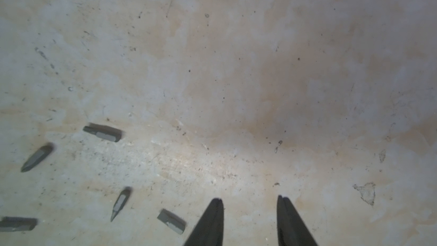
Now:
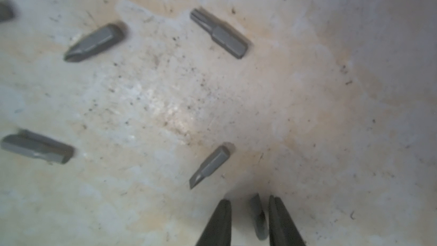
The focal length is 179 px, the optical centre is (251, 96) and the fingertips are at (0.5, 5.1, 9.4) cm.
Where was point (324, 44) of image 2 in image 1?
[162, 119]
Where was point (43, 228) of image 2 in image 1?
out of view
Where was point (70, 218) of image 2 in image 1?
out of view
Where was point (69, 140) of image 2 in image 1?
[32, 215]
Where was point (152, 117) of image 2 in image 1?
[79, 186]
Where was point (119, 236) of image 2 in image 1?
out of view
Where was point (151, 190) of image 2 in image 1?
[90, 230]
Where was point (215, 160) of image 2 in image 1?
[120, 199]
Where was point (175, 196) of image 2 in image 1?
[106, 230]
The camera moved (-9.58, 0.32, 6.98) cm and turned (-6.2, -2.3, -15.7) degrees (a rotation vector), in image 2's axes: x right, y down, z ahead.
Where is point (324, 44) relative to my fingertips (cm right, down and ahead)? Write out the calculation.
Match in image 1: (162, 119)
Lens distortion: small
Without the rotation = (162, 119) rotated by (6.2, 2.3, 15.7) degrees = (171, 76)
Shift in x = 171 - 324 = -153 px
Pixels from centre = 171 - 251 = -80 px
Depth = (focal length * move right - pixels from centre * move ahead) / shift = (179 * (-9.58) - (-80) * 6.98) / (-153) = (-1714.82 - (-558.4)) / (-153) = -1156.42 / (-153) = 7.6 cm
Right of the camera ~ 3.1 cm
Down from the camera ~ -2.0 cm
From the fingertips = (right, down, depth) - fingertips = (3.1, -2.0, 7.6) - (0.5, 5.1, 9.4) = (2.6, -7.1, -1.8) cm
Between the fingers? no
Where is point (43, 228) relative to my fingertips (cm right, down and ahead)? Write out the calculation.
Match in image 1: out of view, so can't triangulate
Depth ~ 9.3 cm
Right of the camera ~ -10.8 cm
Down from the camera ~ 6.4 cm
From the fingertips = (right, down, depth) - fingertips = (-10.8, 6.4, 9.3) - (0.5, 5.1, 9.4) = (-11.3, 1.3, -0.1) cm
Between the fingers? no
